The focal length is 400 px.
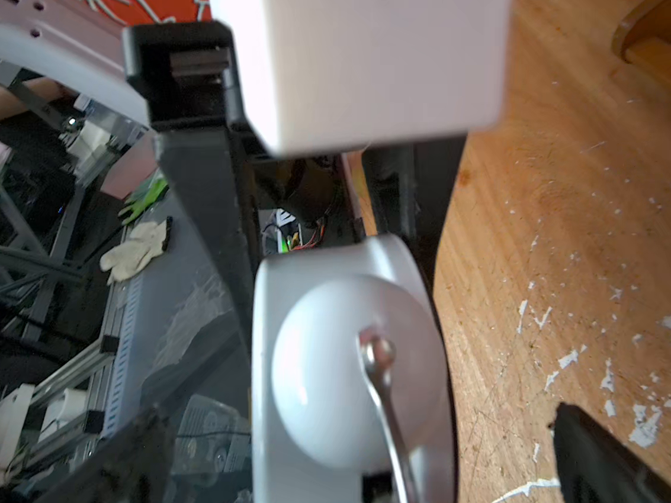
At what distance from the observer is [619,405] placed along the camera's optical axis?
0.788 ft

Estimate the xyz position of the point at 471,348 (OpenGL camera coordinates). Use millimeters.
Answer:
(105, -68, -310)

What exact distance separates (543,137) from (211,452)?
45.0cm

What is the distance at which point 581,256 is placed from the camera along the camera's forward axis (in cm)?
27.7

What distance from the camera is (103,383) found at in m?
0.700

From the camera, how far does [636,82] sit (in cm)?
28.6

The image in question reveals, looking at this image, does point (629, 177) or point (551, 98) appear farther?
point (551, 98)

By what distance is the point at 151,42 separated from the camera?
10.8 cm

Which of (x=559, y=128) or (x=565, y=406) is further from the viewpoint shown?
(x=559, y=128)

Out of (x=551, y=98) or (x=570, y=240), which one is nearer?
(x=570, y=240)

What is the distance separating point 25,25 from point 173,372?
42.7 cm

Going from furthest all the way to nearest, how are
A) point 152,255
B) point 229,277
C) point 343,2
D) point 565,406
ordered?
1. point 152,255
2. point 229,277
3. point 565,406
4. point 343,2

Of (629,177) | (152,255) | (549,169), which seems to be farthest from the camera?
(152,255)

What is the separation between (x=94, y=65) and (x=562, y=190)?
0.362 m

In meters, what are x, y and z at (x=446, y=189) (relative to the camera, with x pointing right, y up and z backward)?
(0.036, 0.019, -0.123)

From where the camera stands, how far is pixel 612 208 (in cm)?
27.3

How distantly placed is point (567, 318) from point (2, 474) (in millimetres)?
931

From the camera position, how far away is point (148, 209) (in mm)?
852

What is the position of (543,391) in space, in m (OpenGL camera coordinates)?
(0.140, -0.086, -0.269)

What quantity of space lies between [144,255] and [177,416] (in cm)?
33.1

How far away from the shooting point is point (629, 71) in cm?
29.2

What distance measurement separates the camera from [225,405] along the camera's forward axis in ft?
1.569

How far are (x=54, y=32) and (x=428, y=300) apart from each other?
310 mm
